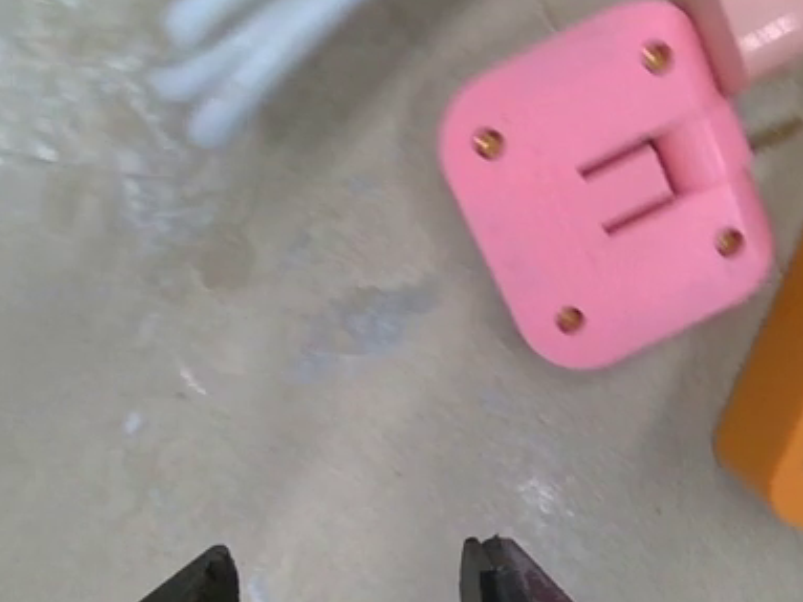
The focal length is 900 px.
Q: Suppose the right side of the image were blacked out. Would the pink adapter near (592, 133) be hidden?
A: yes
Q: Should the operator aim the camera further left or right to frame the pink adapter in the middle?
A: right
